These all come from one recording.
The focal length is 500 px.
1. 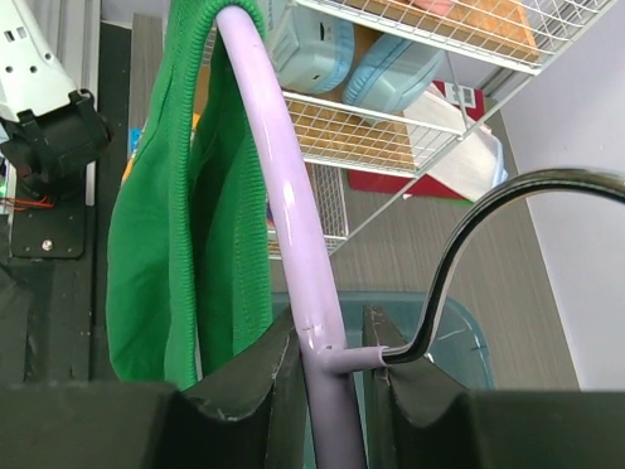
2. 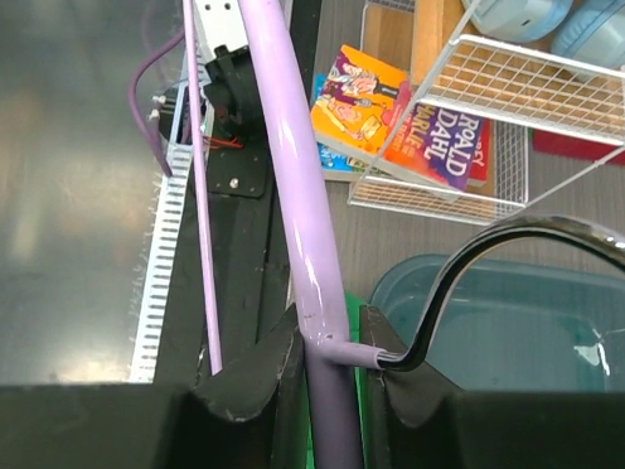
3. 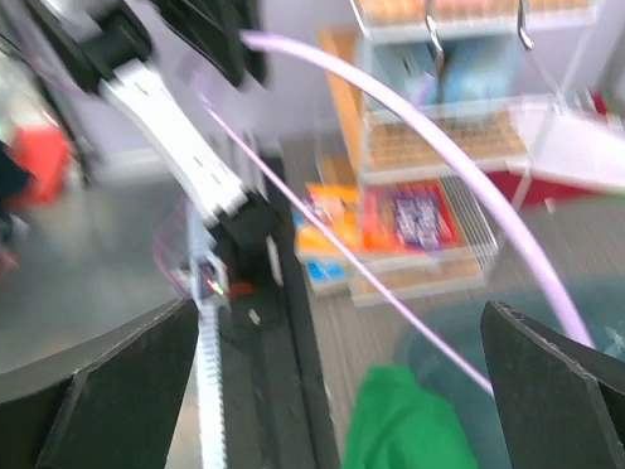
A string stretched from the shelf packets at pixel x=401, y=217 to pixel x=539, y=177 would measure 293 mm.
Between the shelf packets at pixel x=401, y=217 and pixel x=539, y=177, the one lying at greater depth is pixel x=539, y=177.
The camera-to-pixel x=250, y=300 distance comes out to 698 mm.
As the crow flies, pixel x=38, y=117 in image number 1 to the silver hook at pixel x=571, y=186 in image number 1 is 499 mm.
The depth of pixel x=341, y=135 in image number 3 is 899 mm.
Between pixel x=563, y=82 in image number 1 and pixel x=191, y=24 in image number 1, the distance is 853 mm.
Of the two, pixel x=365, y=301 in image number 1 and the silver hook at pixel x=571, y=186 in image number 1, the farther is pixel x=365, y=301 in image number 1.
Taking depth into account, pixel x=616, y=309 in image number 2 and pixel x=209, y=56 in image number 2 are 539 mm apart.
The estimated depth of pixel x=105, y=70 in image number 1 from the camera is 687 mm.
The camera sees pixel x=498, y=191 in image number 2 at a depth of 603 mm.
